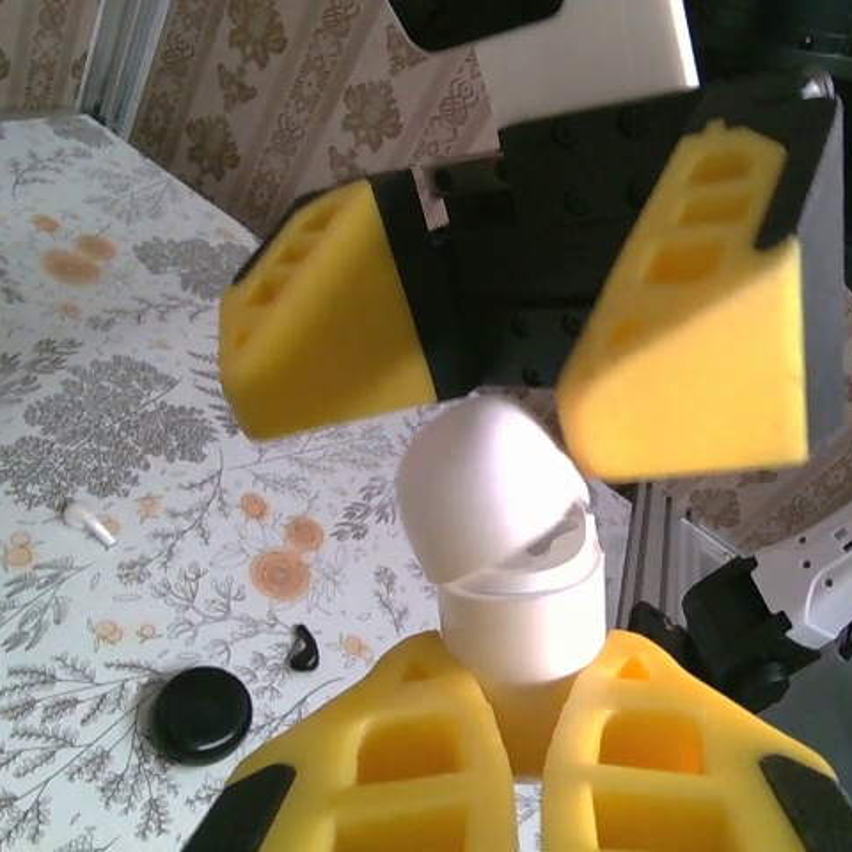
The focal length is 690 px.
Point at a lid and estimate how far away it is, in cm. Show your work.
Location: (201, 710)
Edge pixels: (201, 668), (201, 764)
Span in pixels = 764 - 668 = 96 px
Real span ≈ 4.6 cm
Distance = focal length * real span / span in pixels = 690 * 4.6 / 96 = 33.1 cm
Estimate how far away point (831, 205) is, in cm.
10.7
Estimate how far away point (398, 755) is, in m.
0.071
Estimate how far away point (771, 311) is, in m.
0.091
